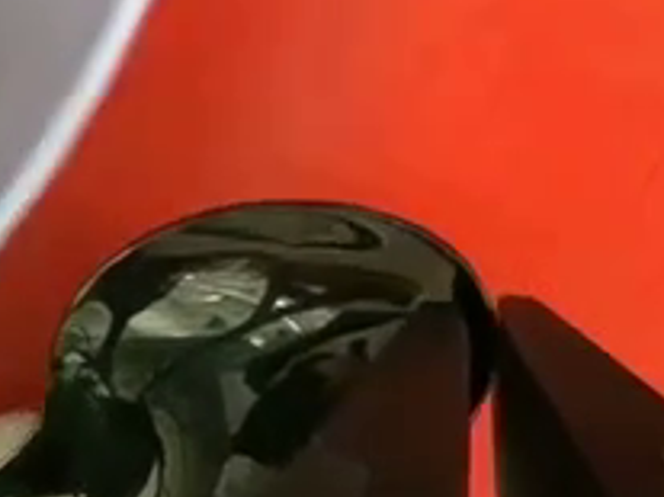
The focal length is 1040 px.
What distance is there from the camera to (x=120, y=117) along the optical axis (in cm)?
14.6

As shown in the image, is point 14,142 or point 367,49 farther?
point 367,49

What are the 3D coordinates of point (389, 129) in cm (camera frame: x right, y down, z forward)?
(0.8, -1.7, 14.5)

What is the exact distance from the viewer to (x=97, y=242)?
0.149 metres

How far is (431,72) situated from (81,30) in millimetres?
51

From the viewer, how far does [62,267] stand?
149mm

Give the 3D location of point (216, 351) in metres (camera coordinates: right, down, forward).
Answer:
(-0.013, 0.011, 0.121)

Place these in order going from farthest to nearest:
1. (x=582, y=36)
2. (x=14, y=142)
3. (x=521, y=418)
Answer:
(x=582, y=36)
(x=14, y=142)
(x=521, y=418)

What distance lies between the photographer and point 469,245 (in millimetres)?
147

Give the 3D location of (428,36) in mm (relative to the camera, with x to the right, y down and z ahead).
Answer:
(14, -30, 143)

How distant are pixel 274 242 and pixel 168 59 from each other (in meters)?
0.038

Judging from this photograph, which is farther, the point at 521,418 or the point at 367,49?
the point at 367,49

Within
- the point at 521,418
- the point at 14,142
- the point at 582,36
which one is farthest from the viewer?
the point at 582,36

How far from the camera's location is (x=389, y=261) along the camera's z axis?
0.387 feet

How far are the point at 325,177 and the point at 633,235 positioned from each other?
0.145 ft

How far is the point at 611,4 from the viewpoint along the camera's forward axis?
5.55 inches

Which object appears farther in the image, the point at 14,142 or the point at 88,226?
the point at 88,226

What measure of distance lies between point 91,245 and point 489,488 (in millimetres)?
64

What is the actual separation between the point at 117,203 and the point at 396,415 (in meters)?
0.081

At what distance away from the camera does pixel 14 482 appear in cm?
13.9

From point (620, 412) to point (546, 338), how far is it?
0.017 m

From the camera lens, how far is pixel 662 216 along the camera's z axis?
145mm

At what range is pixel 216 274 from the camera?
4.81 inches
